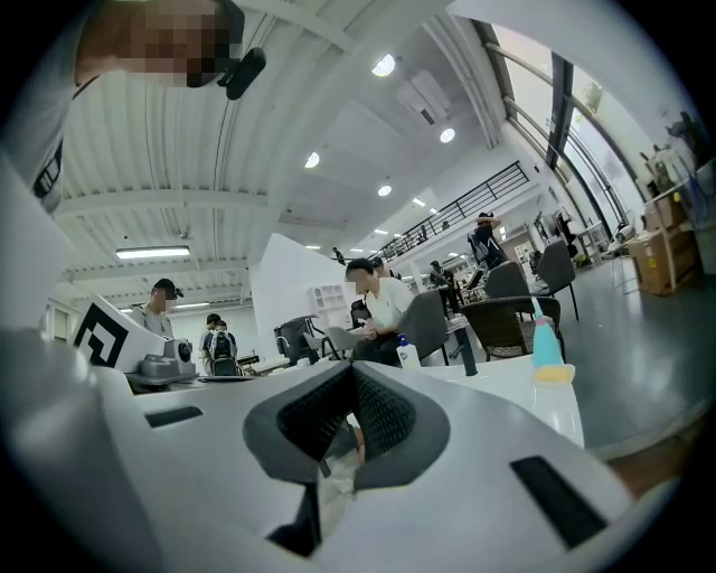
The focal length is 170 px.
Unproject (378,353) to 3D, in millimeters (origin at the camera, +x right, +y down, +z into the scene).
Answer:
(142, 476, 1052)

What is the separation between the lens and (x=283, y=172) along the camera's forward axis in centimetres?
148.9

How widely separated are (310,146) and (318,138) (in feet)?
0.346

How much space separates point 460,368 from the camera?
0.563 meters

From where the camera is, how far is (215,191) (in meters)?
1.462

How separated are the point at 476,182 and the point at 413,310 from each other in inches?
236.02

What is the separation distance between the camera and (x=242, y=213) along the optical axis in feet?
6.857

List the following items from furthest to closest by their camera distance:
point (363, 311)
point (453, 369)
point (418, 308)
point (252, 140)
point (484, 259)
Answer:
point (363, 311) → point (484, 259) → point (252, 140) → point (418, 308) → point (453, 369)

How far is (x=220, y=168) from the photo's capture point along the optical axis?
4.240 ft

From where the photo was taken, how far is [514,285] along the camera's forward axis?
126.7cm

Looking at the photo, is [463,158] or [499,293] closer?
[499,293]

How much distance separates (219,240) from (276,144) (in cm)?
199.3

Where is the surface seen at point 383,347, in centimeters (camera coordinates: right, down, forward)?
(17.5, 45.1, 108.4)

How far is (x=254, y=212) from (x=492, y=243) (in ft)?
11.225

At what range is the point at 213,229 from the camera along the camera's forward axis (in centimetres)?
210.7

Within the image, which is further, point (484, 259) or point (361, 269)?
point (484, 259)

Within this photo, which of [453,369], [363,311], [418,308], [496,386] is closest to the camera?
[496,386]

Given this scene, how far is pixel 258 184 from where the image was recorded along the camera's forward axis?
172.6 centimetres

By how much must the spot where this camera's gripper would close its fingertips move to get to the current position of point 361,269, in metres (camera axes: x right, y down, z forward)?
(0.043, -0.140, 1.148)

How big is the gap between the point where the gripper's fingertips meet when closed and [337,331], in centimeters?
165.3

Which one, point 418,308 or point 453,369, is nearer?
point 453,369

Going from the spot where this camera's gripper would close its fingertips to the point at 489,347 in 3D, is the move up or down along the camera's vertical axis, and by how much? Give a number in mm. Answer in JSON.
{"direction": "down", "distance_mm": 306}

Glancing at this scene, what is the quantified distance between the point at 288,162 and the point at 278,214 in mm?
827

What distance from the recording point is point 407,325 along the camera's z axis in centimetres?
101.8

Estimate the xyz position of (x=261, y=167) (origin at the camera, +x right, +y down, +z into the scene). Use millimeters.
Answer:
(-1069, -1266, 1524)

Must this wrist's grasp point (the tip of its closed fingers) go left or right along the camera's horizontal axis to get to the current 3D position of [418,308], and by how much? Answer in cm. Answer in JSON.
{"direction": "right", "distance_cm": 39.6}

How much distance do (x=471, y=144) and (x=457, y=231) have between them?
306.3cm
